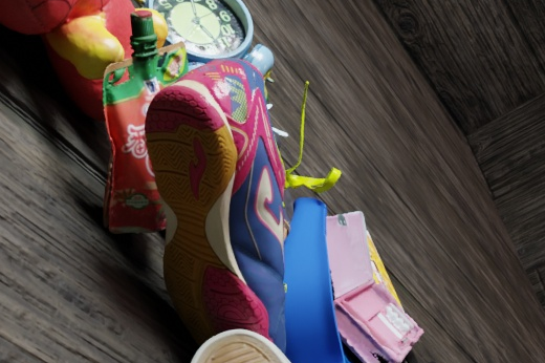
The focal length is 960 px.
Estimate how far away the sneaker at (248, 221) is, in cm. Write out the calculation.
Edge pixels: (242, 60), (281, 348)
Real span across the line of sight ~ 20.5 cm
Span in the image = sqrt((281 - 242)**2 + (348 - 60)**2) = 291 px
Distance = focal length * real span / span in the image = 960 * 20.5 / 291 = 67.6 cm
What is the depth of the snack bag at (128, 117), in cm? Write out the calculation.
Edge pixels: (154, 11), (123, 233)
Real span across the line of sight ~ 15.6 cm
Span in the image = sqrt((154 - 123)**2 + (233 - 11)**2) = 224 px
Distance = focal length * real span / span in the image = 960 * 15.6 / 224 = 66.9 cm
